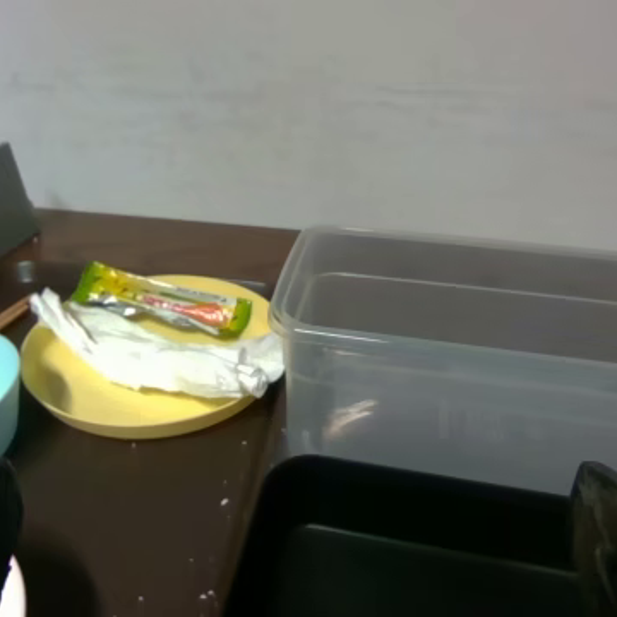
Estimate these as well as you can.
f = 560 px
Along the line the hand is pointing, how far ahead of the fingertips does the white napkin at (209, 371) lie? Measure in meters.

~0.216 meters.

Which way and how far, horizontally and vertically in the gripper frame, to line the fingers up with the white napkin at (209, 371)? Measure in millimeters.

Left by 47 millimeters, then down by 104 millimeters.

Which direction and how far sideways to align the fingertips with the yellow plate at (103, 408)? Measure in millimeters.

Left by 119 millimeters.

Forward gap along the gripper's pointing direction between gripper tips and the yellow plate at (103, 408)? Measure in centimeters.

~22.6 centimeters.

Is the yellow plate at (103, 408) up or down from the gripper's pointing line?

Down.

